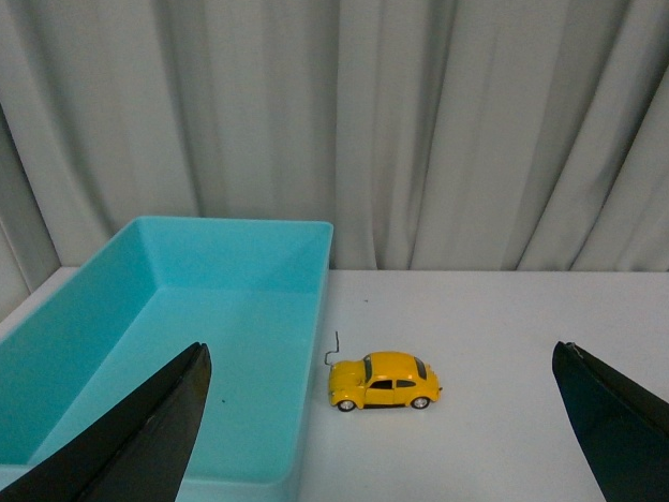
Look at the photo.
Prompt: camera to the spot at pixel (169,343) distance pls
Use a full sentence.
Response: The image puts the spot at pixel (169,343) at a depth of 47.5 centimetres.

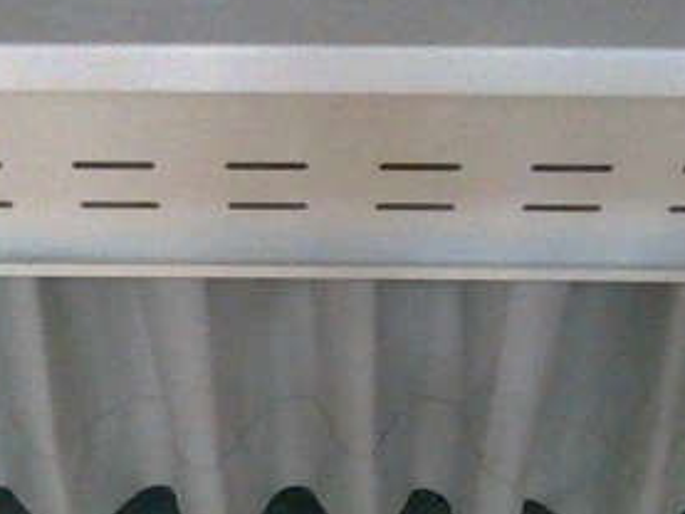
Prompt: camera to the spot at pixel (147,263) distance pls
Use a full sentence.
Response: The image puts the spot at pixel (147,263) at a depth of 59.3 centimetres.

